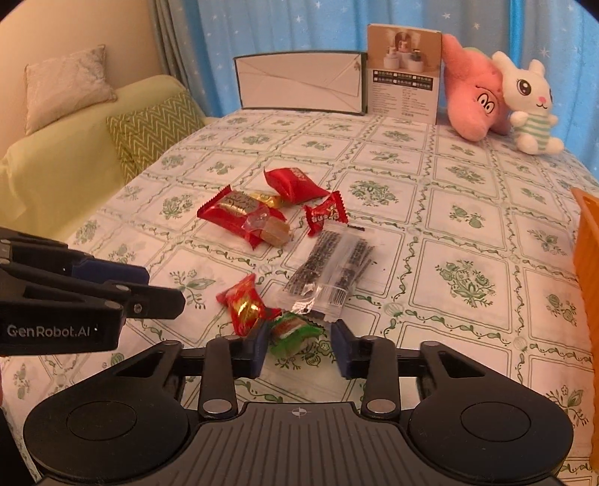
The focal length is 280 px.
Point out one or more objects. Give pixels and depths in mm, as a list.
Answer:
- puffy red packet (294,184): 255 mm
- green-wrapped candy (294,332): 163 mm
- large red packet (240,217): 234 mm
- small red candy (245,304): 173 mm
- small red sachet (325,216): 235 mm

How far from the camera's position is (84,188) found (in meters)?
0.918

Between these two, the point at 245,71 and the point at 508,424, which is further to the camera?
the point at 245,71

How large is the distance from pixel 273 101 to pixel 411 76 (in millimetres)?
282

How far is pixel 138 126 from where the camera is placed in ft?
3.061

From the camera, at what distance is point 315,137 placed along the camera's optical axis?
1.297ft

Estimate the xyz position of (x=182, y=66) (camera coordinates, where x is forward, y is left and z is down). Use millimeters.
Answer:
(1107, 591, -990)

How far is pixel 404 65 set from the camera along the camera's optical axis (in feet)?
1.249

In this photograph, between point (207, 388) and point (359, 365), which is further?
point (359, 365)

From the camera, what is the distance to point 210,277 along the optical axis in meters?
0.220

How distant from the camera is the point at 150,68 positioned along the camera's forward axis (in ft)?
3.728

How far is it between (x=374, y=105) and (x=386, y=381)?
0.522m

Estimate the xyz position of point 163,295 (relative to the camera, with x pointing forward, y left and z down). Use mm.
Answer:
(138, 72, 19)

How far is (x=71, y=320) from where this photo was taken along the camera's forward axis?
0.070 m

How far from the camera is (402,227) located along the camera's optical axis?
0.790ft

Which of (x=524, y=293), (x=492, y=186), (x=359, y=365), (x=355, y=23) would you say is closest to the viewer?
(x=359, y=365)

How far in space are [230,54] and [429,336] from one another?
1.291m

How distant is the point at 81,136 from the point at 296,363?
4.089 feet
